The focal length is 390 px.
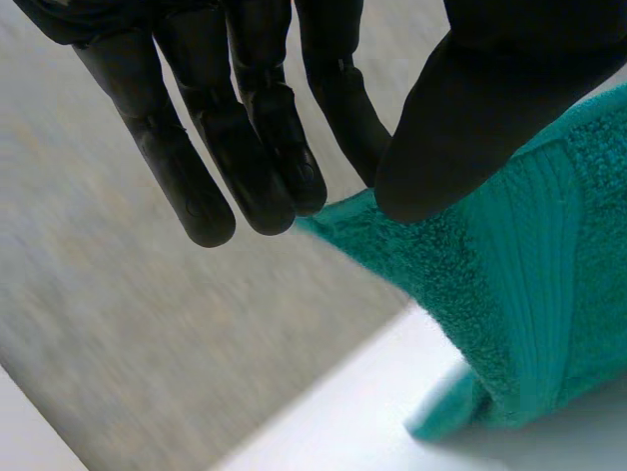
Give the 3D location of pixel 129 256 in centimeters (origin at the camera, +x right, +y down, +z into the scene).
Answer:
(-29.2, 3.3, 61.9)

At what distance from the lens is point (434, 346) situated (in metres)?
0.53

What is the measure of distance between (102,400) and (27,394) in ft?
0.34

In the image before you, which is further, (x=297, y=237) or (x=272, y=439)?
(x=297, y=237)

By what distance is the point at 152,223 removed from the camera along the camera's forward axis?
62.8cm

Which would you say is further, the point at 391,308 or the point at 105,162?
the point at 391,308

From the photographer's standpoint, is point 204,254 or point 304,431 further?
point 204,254

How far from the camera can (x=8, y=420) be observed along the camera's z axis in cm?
51.7

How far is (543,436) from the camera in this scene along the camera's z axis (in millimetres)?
310

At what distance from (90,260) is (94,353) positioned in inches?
5.70

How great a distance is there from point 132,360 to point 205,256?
19.8 cm

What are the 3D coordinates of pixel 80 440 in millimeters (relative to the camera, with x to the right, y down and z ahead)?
(-358, 315, 594)

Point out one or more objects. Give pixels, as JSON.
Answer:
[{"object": "towel", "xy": [552, 285]}]

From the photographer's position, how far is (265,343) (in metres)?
0.66

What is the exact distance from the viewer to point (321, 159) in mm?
693

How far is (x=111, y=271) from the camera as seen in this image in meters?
0.61

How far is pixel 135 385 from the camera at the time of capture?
614 millimetres

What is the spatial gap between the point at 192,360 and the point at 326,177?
0.38 m
